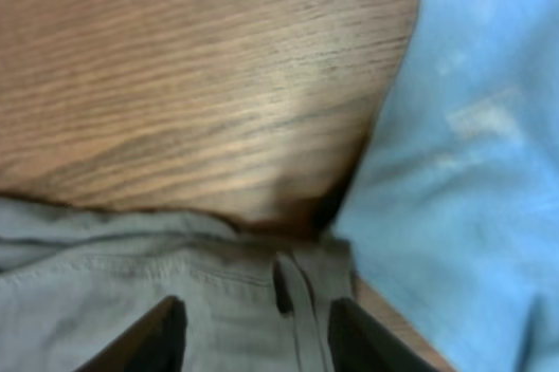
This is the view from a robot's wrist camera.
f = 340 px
### Is the grey cloth at (43, 275) beyond where the jaws end up after a 44 mm advance along their pointing direction? Write 1 for yes and 0 for no.
1

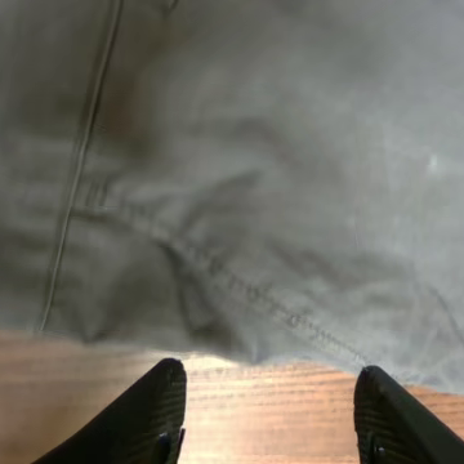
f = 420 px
### Is the grey cloth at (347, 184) beyond where the jaws end up after a 140 mm advance along their pointing direction? Write 1 for yes and 0 for no.
0

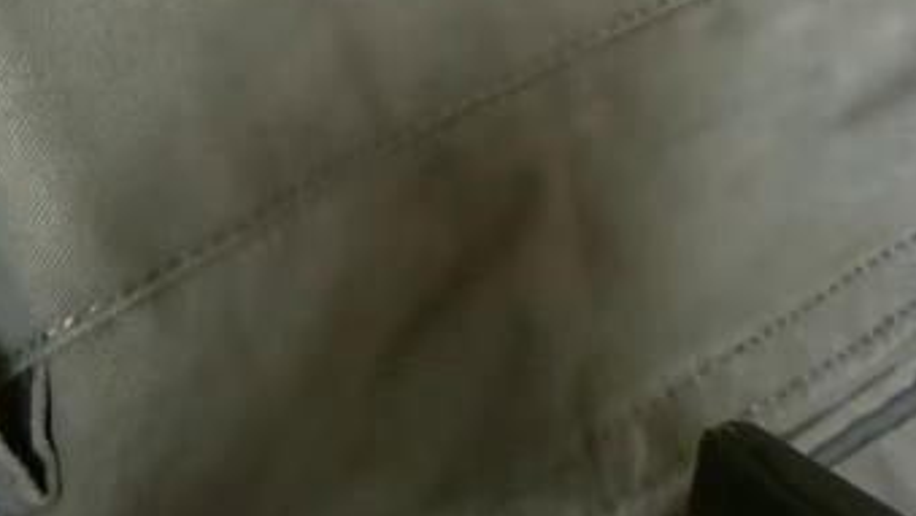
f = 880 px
### Is the grey cloth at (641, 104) beyond where the jaws end up after a 21 mm advance along their pointing direction? Write 1 for yes and 0 for no.
1

